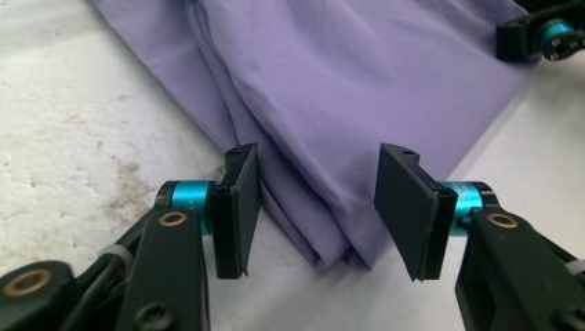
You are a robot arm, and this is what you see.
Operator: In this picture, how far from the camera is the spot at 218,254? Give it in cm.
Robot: The spot at 218,254 sits about 7.2 centimetres away.
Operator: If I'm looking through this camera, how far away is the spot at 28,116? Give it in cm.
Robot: It's roughly 10.8 centimetres from the lens.
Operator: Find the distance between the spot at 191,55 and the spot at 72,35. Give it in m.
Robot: Approximately 0.054 metres.
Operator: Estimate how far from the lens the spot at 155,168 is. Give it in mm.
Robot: Approximately 108 millimetres.
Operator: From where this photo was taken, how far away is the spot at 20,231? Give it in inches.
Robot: I'd estimate 3.6 inches.
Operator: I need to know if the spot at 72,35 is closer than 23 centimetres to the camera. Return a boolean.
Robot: True
